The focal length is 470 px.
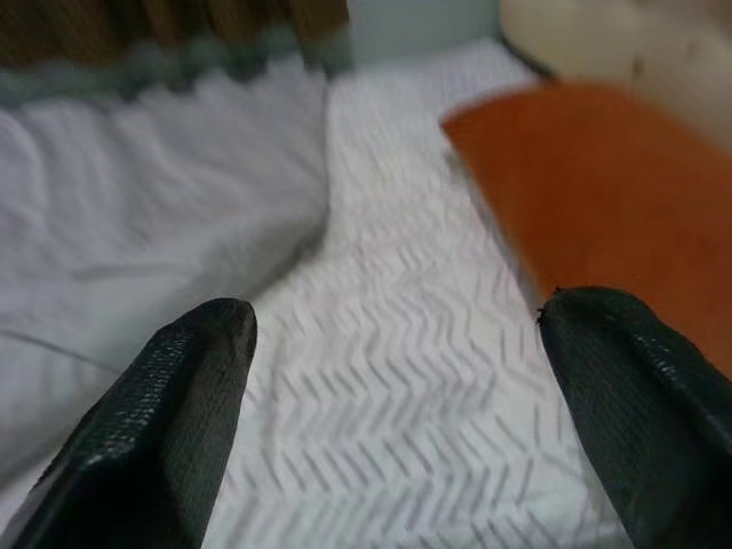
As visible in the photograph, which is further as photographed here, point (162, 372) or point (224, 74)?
point (224, 74)

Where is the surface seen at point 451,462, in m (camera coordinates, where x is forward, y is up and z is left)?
(0.345, -0.140, -0.060)

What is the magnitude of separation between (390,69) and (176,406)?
1002mm

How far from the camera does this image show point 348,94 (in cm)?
88.9

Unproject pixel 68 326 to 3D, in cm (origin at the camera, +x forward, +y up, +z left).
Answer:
(40.7, -4.6, 26.7)

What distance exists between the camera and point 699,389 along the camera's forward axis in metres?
0.060

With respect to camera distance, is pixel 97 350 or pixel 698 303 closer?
pixel 698 303

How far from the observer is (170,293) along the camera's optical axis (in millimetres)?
436

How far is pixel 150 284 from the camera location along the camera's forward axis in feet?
1.439

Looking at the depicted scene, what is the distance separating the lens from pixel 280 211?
517 millimetres

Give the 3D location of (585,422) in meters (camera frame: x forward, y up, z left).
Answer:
(0.083, -0.027, -0.039)

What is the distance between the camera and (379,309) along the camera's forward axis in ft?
1.499

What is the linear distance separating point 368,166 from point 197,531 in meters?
0.642

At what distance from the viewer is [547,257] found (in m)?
0.381

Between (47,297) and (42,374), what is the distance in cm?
10.6

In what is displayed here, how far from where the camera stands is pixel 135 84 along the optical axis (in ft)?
3.238

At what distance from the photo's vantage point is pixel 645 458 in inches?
2.62

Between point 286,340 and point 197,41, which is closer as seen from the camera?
point 286,340

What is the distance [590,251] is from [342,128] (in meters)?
0.537

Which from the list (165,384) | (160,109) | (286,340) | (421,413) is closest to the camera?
(165,384)

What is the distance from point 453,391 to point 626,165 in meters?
0.250

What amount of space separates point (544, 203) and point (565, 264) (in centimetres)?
7.8

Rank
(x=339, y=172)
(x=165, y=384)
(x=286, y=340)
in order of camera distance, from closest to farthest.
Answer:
1. (x=165, y=384)
2. (x=286, y=340)
3. (x=339, y=172)
